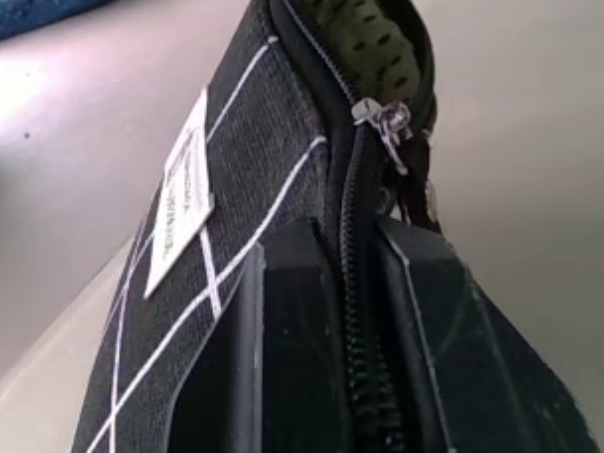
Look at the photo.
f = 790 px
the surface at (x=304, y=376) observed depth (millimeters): 67
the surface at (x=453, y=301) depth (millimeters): 74
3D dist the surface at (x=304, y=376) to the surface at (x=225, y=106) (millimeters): 103
